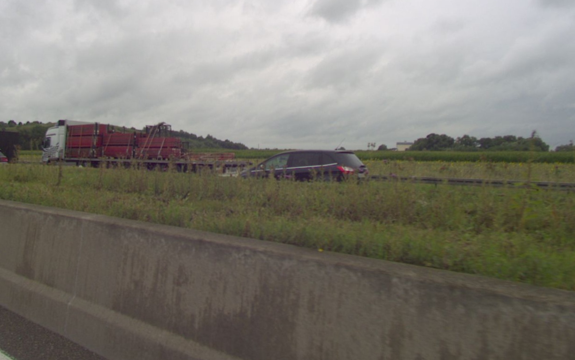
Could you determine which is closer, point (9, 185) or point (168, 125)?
point (9, 185)

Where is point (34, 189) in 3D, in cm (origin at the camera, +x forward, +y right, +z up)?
(645, -369, -15)

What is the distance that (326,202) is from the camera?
5.04 meters

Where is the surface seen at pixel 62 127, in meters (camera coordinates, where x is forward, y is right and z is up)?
(28.93, -14.73, 3.28)

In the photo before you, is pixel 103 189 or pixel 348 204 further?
pixel 103 189

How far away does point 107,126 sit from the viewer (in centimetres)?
2670

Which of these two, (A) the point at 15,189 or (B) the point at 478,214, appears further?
(A) the point at 15,189

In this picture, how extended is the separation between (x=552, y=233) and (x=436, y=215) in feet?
2.71

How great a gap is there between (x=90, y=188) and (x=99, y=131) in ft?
72.1

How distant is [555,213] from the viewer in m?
3.77

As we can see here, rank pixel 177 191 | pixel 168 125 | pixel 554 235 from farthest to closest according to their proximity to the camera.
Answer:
pixel 168 125, pixel 177 191, pixel 554 235

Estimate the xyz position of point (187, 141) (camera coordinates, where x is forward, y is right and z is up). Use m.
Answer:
(23.12, -5.07, 1.87)

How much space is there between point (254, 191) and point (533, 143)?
3037 mm

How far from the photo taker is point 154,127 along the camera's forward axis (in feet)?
82.8

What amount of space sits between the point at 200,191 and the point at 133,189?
114cm

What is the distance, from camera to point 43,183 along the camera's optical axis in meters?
7.09

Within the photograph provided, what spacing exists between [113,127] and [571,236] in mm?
26942

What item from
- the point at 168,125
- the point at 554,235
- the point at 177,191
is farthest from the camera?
the point at 168,125

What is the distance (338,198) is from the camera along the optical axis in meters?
5.10

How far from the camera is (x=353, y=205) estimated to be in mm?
4752

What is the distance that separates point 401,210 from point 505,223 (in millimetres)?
744

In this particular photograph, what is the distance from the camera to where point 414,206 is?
4103 millimetres

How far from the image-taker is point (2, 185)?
686 centimetres
